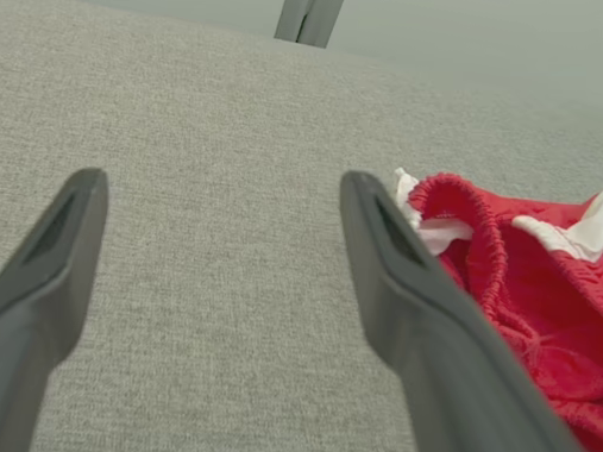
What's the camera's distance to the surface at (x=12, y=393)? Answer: about 66 millimeters
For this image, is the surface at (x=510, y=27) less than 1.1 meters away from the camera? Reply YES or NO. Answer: YES
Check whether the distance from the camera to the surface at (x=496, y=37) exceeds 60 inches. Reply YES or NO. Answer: NO
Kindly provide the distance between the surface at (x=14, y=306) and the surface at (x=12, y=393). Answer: about 11 millimeters
